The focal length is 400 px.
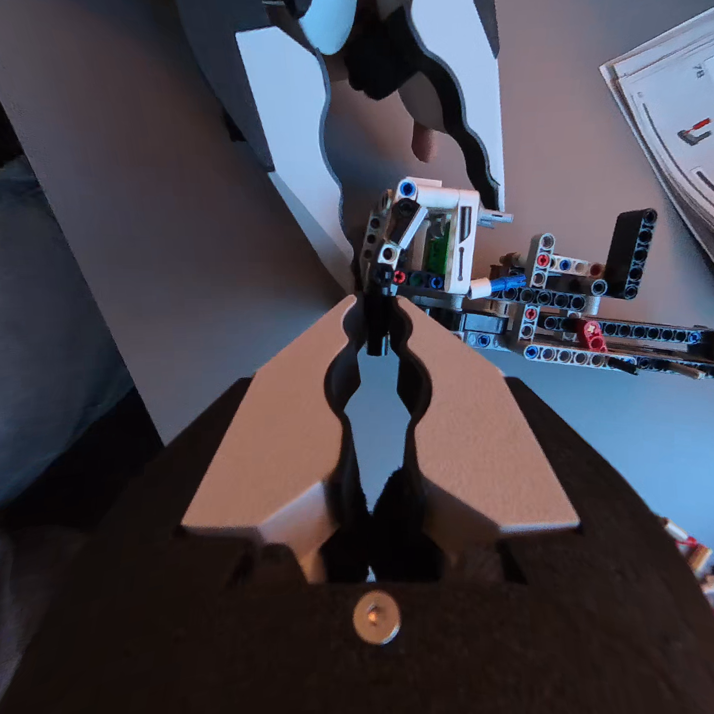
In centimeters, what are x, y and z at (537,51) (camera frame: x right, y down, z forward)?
(11.6, -19.6, 23.9)

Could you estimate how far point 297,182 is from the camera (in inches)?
5.82

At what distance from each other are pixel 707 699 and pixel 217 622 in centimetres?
5.8

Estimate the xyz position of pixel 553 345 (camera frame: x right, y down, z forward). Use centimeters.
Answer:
(9.0, -0.6, 17.5)

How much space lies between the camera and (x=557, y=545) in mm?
60

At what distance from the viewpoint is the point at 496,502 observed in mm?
67

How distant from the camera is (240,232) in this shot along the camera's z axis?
0.704ft

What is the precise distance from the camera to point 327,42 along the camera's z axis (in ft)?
0.51

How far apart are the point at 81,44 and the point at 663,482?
41.3cm

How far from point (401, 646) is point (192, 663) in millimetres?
24

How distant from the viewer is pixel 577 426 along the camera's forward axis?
23.8 cm

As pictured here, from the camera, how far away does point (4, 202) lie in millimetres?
360

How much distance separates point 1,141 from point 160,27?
2.908 feet

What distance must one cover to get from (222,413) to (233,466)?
0.02 metres

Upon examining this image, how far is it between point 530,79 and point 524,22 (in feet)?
0.12

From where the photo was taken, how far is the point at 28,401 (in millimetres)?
385

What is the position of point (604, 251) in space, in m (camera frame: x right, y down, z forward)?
(0.160, -0.069, 0.243)

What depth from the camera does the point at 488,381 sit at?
0.09 meters
